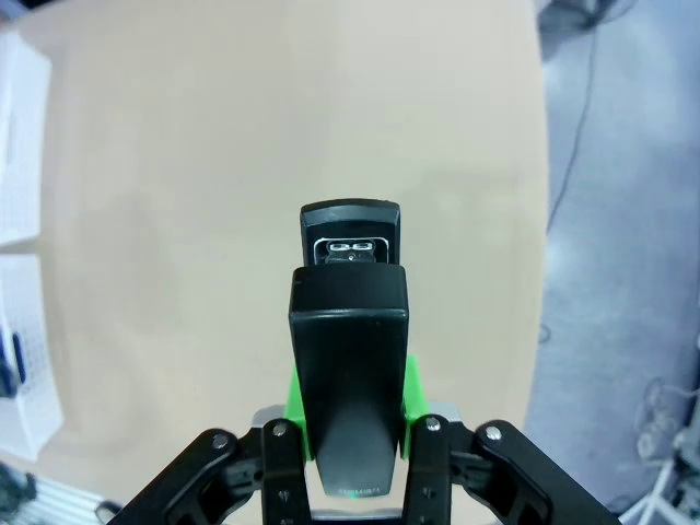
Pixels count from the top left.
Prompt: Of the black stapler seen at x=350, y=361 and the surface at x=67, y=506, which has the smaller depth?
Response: Should be the black stapler seen at x=350, y=361.

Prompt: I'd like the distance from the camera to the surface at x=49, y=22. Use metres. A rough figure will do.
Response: The camera is 0.29m from the surface at x=49, y=22.

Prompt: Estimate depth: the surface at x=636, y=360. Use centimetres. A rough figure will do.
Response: I'd estimate 131cm.

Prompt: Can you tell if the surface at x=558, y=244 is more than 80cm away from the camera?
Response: yes

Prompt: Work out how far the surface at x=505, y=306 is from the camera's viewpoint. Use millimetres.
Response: The depth is 337mm.

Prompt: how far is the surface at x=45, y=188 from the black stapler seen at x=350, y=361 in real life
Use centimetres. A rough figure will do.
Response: My estimate is 39cm.

